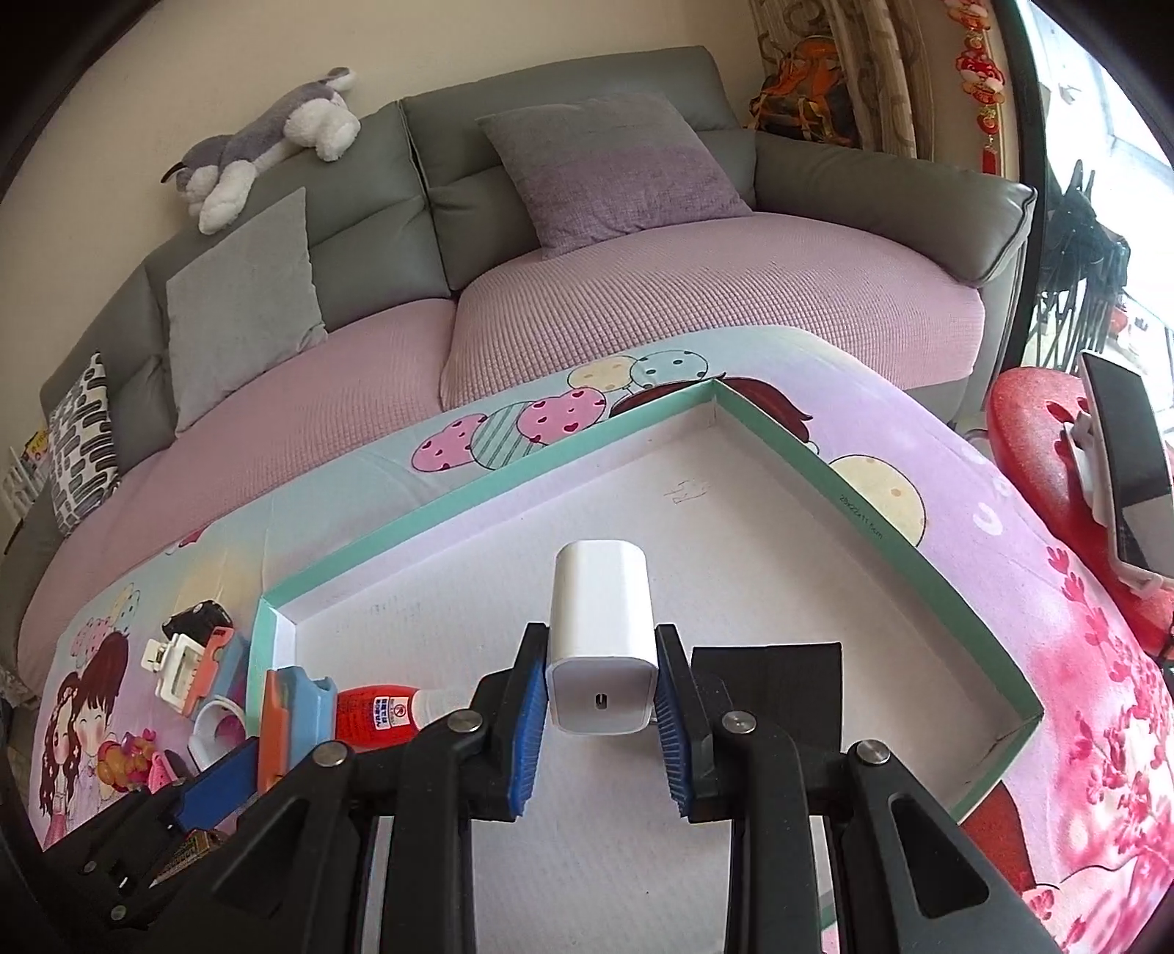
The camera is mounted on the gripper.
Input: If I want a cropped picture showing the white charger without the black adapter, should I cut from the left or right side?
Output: Right
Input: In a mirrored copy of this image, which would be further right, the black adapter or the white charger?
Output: The white charger
